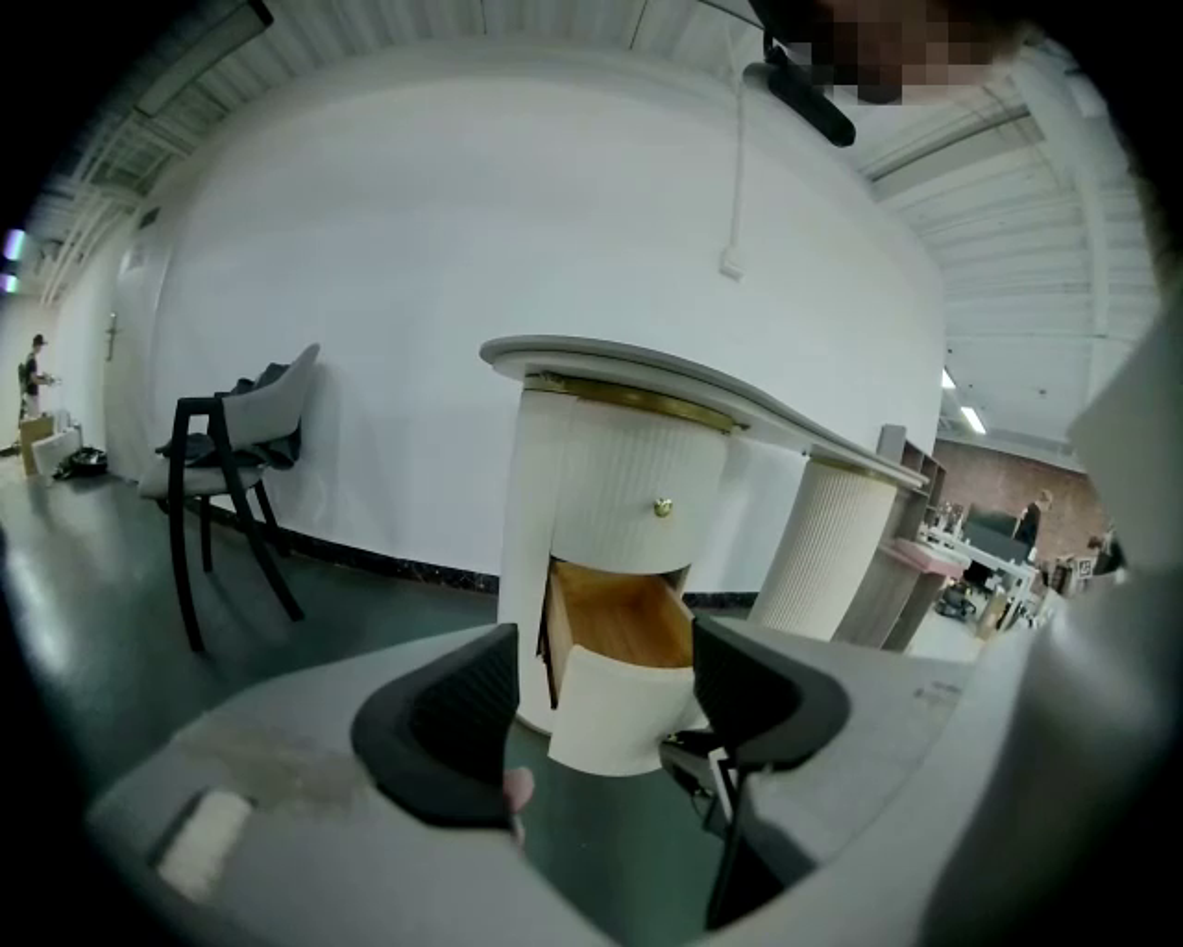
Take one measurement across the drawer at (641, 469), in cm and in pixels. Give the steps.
Real size ~ 21.7 cm
Endpoints: (621, 572), (652, 414)
Size in the image = sqrt((652 - 621)**2 + (572 - 414)**2) = 161 px
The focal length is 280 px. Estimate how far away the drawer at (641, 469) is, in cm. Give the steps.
Depth = focal length * real size / size in the image = 280 * 21.7 / 161 = 37.7 cm
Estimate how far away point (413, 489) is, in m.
0.799
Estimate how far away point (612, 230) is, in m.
0.694
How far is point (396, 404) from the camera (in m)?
0.727
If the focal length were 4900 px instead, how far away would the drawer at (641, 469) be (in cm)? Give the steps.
Depth = focal length * real size / size in the image = 4900 * 21.7 / 161 = 660.4 cm
